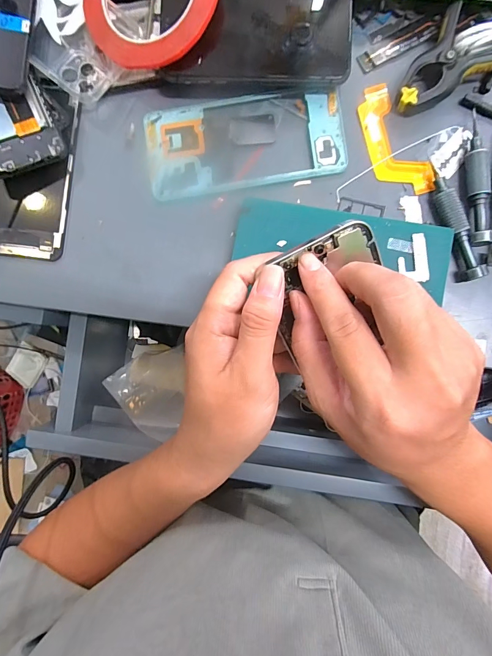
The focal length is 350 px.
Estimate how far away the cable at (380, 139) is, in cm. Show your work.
Edges: (365, 88), (424, 194)
Real size ~ 10.0 cm
Size in the image = sqrt((424 - 365)**2 + (194 - 88)**2) = 121 px
Distance from the camera = focal length * real size / size in the image = 350 * 10.0 / 121 = 28.9 cm
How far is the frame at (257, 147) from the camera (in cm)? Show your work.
Edges: (147, 157), (343, 127)
Real size ~ 16.5 cm
Size in the image = sqrt((343 - 147)**2 + (157 - 127)**2) = 198 px
Distance from the camera = focal length * real size / size in the image = 350 * 16.5 / 198 = 29.2 cm
